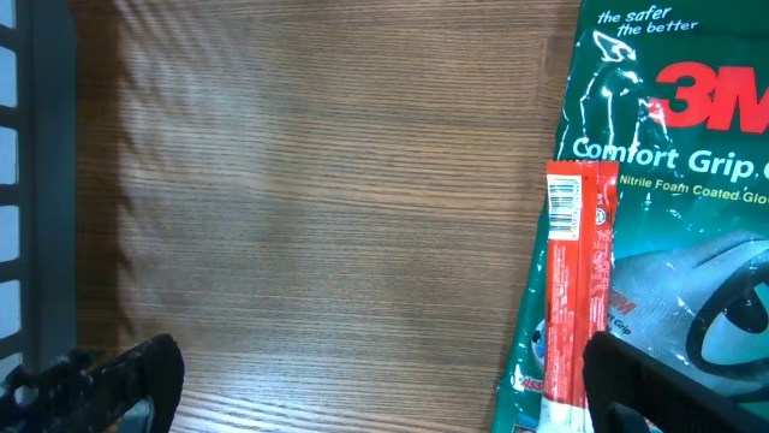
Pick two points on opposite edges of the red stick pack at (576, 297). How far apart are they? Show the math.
True span ≈ 2.8 cm
Edge pixels: (546, 296), (607, 298)
Span in the image = √((607 − 546)² + (298 − 296)²) = 61 px
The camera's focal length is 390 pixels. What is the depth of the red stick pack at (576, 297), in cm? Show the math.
Distance = focal length × true span / span in the image = 390 × 2.8 / 61 = 17.9 cm
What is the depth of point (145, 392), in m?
0.079
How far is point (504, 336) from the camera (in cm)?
21.8
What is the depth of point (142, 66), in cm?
22.7
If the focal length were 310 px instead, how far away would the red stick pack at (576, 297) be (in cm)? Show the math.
Distance = focal length × true span / span in the image = 310 × 2.8 / 61 = 14.2 cm
